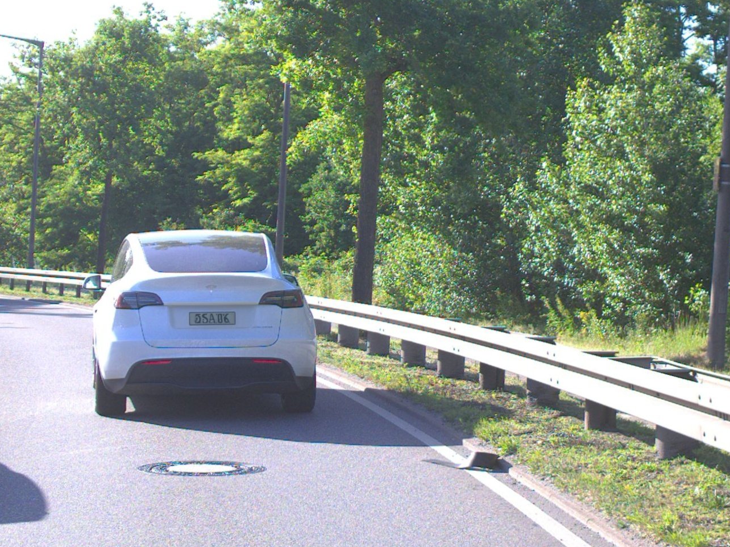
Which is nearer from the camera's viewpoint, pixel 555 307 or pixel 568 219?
pixel 568 219

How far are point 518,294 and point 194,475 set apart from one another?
24.5 m

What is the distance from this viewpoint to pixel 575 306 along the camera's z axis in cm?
3471

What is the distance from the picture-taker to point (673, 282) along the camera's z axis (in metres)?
33.2

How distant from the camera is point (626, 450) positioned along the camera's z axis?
42.1 feet

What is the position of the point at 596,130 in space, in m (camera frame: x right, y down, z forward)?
(4.08, -2.51, 34.51)

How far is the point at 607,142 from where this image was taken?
113 ft

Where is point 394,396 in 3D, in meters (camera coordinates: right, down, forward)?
(0.29, 1.18, 18.76)

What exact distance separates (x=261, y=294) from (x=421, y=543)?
6.31 meters

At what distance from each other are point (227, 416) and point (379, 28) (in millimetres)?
9639

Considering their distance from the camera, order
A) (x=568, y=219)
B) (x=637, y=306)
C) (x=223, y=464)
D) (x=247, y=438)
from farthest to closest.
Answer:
(x=568, y=219)
(x=637, y=306)
(x=247, y=438)
(x=223, y=464)

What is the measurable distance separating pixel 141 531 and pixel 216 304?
18.3 ft

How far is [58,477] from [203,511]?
1944mm

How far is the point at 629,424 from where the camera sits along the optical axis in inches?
548

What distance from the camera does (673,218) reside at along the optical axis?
105ft

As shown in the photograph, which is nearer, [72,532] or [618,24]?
[72,532]

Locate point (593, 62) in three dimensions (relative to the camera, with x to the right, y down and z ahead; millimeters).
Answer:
(4575, -4206, 39182)

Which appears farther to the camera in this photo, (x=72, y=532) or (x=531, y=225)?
(x=531, y=225)

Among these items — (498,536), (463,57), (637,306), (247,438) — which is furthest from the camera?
(637,306)

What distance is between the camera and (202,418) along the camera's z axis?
54.7ft

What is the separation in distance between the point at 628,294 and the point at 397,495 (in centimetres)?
2356

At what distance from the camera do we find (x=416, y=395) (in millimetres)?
18331

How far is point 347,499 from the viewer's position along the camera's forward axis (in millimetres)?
11560
